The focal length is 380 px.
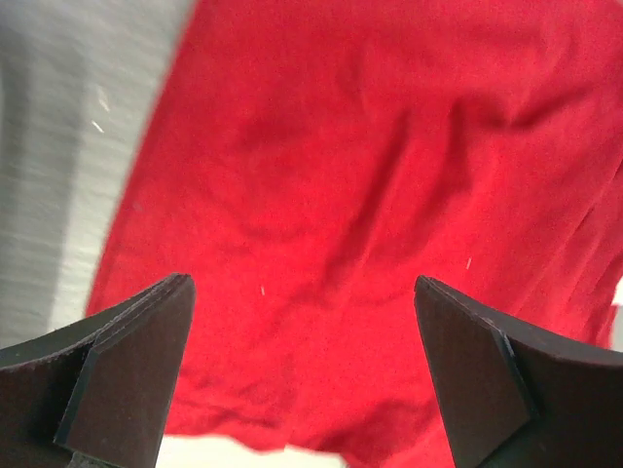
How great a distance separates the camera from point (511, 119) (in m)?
0.306

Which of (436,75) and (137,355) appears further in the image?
(436,75)

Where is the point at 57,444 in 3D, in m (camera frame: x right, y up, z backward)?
(-0.047, -0.038, -0.070)

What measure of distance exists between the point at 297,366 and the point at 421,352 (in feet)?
0.399

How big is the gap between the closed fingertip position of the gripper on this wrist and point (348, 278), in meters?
0.175

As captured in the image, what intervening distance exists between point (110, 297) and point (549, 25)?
1.247ft

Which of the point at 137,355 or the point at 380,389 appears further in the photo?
the point at 380,389

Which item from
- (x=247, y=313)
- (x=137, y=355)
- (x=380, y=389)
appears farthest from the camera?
(x=380, y=389)

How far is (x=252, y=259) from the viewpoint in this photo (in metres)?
0.294

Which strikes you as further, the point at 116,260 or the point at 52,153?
the point at 116,260

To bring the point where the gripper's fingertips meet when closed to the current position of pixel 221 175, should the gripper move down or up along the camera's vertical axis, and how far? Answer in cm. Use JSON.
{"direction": "up", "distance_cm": 6.1}

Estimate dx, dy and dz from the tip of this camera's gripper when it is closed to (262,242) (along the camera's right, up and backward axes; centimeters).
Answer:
(-3.5, 1.4, -14.3)

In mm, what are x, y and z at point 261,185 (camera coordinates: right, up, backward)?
(-37, 37, -280)

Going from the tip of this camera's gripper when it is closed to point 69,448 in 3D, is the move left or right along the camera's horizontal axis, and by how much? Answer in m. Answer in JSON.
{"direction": "left", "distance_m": 0.043}

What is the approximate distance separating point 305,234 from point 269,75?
0.117 m

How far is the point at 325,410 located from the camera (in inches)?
13.80

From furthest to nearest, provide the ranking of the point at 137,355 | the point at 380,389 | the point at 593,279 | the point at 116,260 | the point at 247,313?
the point at 593,279, the point at 380,389, the point at 247,313, the point at 116,260, the point at 137,355

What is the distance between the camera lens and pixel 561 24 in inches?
11.63

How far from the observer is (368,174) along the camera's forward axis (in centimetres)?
29.8

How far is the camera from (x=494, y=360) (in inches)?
3.39

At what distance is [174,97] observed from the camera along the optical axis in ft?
0.820

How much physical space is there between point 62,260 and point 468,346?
0.264m

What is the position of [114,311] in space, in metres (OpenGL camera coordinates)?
(-0.053, -0.020, -0.101)

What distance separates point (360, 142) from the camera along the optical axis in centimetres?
28.9

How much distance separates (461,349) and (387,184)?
212 millimetres

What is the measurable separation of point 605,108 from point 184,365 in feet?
1.386

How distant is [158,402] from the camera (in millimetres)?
114
